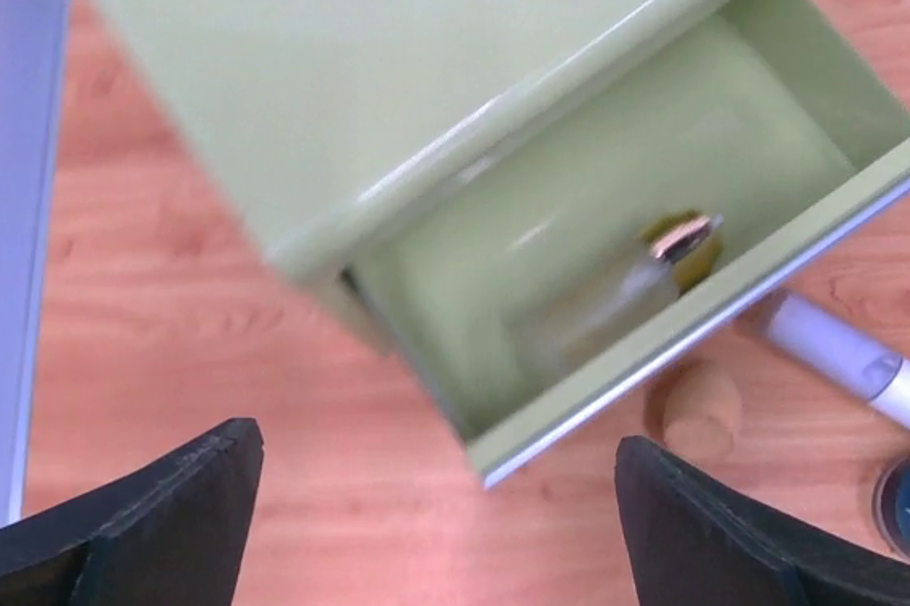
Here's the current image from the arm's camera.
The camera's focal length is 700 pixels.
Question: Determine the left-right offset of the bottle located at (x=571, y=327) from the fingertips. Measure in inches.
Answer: Best guess: 2.3 in right.

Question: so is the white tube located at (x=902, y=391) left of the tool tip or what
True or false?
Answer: False.

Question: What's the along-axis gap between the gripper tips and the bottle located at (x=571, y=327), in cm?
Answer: 13.4 cm along the approach axis.

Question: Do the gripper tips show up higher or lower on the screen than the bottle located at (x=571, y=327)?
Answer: The gripper tips are lower in the photo.

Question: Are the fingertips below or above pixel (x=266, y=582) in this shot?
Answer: In the shot, the fingertips are above pixel (x=266, y=582).

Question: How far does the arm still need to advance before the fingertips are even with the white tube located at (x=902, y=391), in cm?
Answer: Around 13.9 cm to go.

